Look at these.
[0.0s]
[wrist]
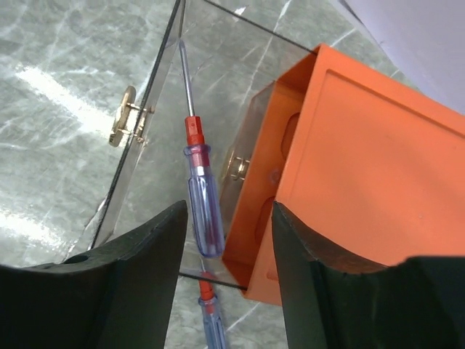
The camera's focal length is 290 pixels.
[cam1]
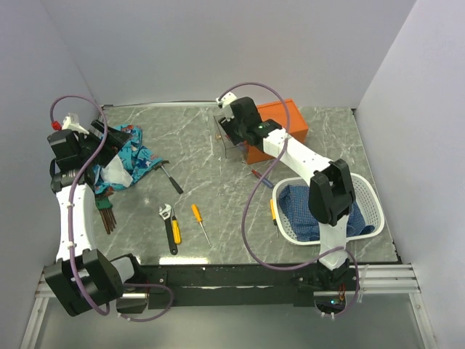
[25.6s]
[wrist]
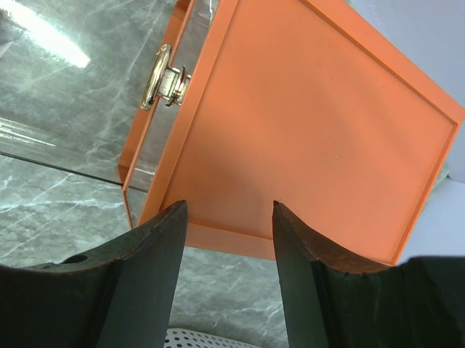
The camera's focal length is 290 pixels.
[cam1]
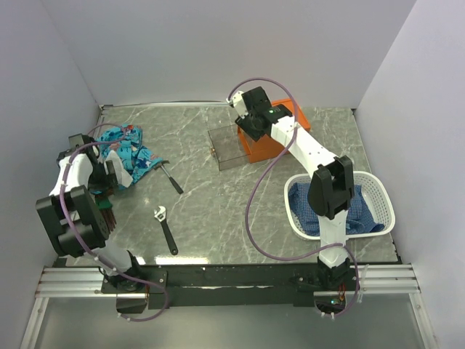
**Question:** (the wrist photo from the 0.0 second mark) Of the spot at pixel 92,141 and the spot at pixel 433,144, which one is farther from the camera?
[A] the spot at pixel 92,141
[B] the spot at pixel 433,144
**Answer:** A

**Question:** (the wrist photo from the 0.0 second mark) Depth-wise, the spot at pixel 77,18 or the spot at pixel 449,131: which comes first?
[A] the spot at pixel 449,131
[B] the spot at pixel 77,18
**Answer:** A

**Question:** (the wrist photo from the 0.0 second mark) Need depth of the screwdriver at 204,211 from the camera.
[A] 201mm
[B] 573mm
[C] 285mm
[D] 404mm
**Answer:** A

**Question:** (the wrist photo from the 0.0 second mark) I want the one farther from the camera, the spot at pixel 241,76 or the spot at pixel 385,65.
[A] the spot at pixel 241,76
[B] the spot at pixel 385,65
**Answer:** B

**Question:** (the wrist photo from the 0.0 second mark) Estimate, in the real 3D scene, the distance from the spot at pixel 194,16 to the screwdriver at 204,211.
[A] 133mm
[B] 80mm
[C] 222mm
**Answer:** C

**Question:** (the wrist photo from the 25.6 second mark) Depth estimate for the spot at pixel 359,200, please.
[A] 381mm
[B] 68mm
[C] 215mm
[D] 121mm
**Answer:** C

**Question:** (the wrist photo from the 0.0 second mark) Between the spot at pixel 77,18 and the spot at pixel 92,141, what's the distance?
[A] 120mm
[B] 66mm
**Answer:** A

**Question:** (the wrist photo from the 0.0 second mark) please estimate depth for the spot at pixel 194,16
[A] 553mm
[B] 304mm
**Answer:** B

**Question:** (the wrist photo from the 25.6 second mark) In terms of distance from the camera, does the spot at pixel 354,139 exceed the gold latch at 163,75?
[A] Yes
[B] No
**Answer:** A

